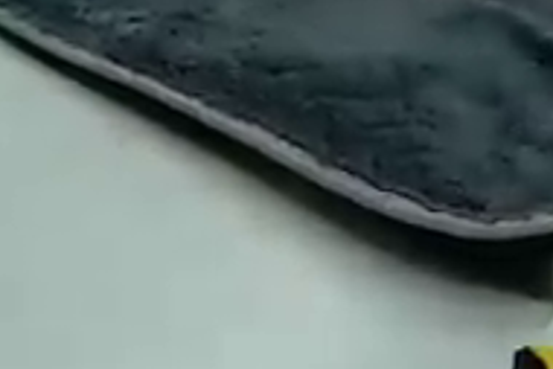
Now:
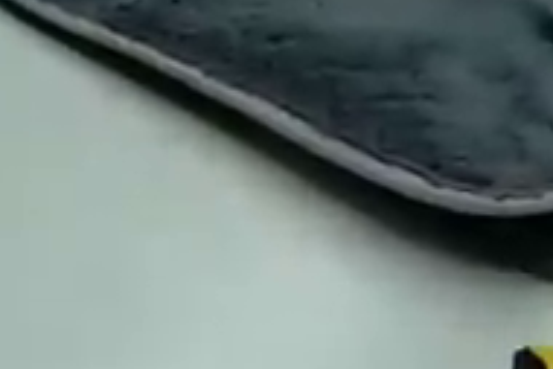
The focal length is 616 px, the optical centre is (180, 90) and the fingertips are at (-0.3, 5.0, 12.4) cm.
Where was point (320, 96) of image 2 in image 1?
[317, 124]
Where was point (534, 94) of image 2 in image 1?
[523, 116]
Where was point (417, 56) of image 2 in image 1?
[410, 83]
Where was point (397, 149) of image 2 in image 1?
[392, 176]
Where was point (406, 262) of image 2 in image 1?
[401, 284]
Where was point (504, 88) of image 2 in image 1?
[495, 112]
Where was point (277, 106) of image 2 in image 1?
[276, 135]
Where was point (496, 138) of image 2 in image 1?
[487, 161]
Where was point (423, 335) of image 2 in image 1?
[418, 353]
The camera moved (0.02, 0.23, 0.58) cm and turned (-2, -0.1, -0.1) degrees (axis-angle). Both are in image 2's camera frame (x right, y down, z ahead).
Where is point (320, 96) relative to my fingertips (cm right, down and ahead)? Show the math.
Match in image 1: (317, 124)
Lens distortion: small
Without the rotation = (317, 124) rotated by (2, 0.1, 0.1) degrees = (318, 103)
Parallax in y = 103 - 96 = 7 px, too small to triangulate
Depth: about 19.7 cm
Right of the camera = (x - centre x) * depth / focal length = (320 - 180) * 19.7 / 616 = 4.5 cm
Down from the camera = (y - centre y) * depth / focal length = (96 - 90) * 19.7 / 616 = 0.2 cm
Offset = (right, down, depth) - fingertips = (4.5, 0.2, 19.7) - (-0.3, 5.0, 12.4) = (4.8, -4.8, 7.3) cm
Is that point where the fingertips would close? no
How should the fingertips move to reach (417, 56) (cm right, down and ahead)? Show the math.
Match in image 1: (410, 83)
Lens distortion: too large to triangulate
Depth: about 21.7 cm
Right of the camera: about 8.8 cm
Down from the camera: about -1.3 cm
Offset = (right, down, depth) - fingertips = (8.8, -1.3, 21.7) - (-0.3, 5.0, 12.4) = (9.1, -6.3, 9.3) cm
Is that point where the fingertips would close? no
